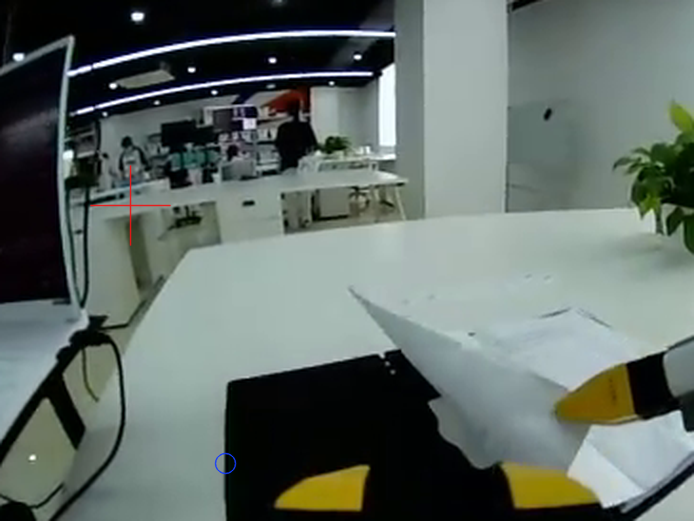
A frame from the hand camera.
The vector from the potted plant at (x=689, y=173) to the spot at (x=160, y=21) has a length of 5.0 m.
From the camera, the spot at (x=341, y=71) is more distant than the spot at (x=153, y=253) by 3.3 m.
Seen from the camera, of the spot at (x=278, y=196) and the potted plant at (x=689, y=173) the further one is the spot at (x=278, y=196).
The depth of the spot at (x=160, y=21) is 3.7 m.
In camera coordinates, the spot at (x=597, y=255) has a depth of 0.8 m.
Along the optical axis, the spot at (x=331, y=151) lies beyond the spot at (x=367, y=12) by 1.2 m.
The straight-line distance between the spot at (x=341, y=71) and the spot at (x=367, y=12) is 1.9 m.
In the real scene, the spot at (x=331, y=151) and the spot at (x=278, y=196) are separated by 3.6 m, point to point.
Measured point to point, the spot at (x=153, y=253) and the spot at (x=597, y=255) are 3.3 m apart.
